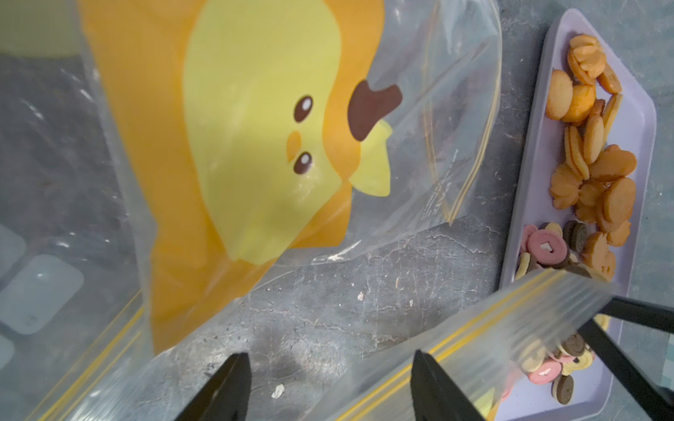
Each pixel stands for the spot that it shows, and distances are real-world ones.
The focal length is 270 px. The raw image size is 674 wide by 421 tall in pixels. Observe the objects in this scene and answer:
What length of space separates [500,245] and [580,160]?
0.363 ft

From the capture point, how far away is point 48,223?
106mm

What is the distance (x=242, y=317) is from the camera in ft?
0.475

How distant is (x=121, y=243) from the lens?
118 mm

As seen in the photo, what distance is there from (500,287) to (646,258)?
15.27 inches

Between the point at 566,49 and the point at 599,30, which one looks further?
the point at 599,30

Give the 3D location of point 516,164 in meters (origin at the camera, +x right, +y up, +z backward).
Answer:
(0.164, 0.039, -0.258)

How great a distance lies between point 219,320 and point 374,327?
0.338 feet

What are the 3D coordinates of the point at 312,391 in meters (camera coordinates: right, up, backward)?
(-0.015, -0.105, -0.168)

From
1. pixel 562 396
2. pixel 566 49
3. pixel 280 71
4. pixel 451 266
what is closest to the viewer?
pixel 280 71

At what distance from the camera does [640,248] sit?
42.8cm

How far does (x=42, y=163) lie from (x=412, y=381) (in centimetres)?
16.1

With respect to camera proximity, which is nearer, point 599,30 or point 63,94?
point 63,94

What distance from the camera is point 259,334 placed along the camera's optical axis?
15.0 cm

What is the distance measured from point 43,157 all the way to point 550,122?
37.2cm

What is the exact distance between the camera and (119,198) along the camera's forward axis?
11.7 cm

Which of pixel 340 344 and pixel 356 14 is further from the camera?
pixel 340 344

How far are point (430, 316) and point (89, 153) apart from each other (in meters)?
0.227

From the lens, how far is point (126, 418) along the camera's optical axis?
12.1 cm

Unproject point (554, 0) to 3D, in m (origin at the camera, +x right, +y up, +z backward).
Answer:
(0.207, 0.188, -0.271)

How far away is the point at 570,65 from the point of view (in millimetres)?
273

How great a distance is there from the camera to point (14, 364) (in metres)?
0.102

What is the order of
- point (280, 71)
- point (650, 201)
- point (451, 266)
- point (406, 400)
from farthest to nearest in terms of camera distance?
point (650, 201), point (451, 266), point (406, 400), point (280, 71)
